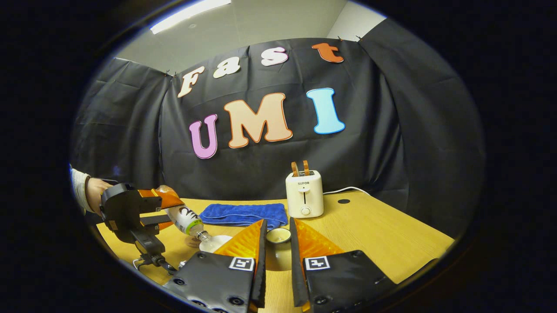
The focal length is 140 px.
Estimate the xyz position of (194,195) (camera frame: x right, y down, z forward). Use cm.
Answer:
(-65.5, 30.9, 89.7)

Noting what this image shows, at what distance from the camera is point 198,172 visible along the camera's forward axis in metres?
0.893

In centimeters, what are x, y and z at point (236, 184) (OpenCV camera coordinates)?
(-28.1, 17.7, 85.9)

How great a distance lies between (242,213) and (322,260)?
19.61 inches

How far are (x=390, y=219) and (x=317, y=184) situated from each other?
0.304 metres

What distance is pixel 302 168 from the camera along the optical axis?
30.56 inches

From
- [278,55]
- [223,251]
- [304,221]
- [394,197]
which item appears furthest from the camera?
[278,55]

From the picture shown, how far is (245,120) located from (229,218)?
2.102 feet

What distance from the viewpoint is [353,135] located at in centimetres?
65.6

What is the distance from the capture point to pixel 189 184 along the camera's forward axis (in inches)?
35.44

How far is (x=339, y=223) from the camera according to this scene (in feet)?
1.280

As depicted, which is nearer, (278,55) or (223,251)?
(223,251)

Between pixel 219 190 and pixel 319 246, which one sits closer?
pixel 319 246

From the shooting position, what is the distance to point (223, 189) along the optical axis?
872 millimetres

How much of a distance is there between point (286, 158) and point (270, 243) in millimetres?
696

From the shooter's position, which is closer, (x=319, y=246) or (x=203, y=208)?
(x=319, y=246)

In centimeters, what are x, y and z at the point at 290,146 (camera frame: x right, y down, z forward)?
(6.0, -8.9, 78.9)

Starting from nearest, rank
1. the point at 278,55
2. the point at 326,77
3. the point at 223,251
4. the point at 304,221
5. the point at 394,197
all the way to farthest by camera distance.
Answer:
the point at 223,251, the point at 304,221, the point at 394,197, the point at 326,77, the point at 278,55

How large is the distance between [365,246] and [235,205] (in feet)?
1.766

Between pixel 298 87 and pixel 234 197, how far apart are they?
93.1cm

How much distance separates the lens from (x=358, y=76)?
2.088 feet

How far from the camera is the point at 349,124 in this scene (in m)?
0.672

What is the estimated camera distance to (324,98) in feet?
2.410
